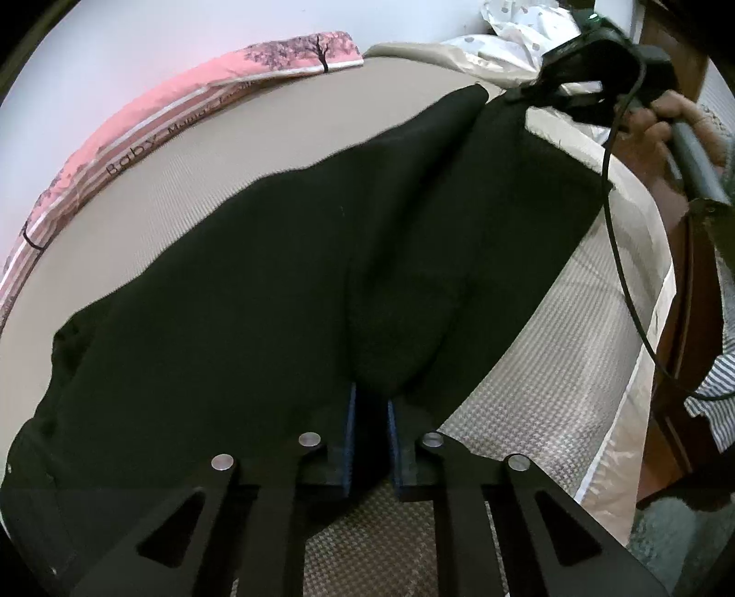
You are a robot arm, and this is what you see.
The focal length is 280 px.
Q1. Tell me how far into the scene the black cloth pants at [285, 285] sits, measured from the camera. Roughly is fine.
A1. About 14 cm

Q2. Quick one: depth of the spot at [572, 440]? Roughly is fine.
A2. About 11 cm

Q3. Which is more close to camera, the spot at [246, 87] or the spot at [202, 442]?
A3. The spot at [202, 442]

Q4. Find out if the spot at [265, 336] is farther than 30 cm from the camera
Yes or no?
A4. No

